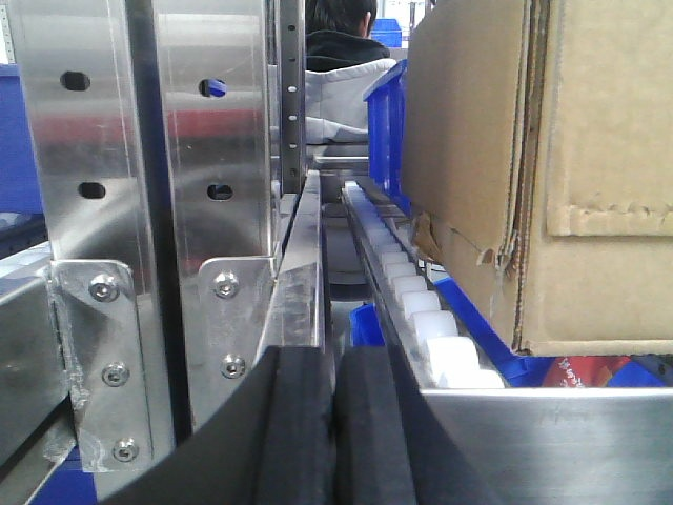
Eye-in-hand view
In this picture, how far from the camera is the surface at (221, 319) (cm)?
27.3
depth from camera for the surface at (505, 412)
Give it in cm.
18.9
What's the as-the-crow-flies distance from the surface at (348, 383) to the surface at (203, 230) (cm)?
18.2
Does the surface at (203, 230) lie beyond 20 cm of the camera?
Yes
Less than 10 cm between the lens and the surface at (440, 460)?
Yes
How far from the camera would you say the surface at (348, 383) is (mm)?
90
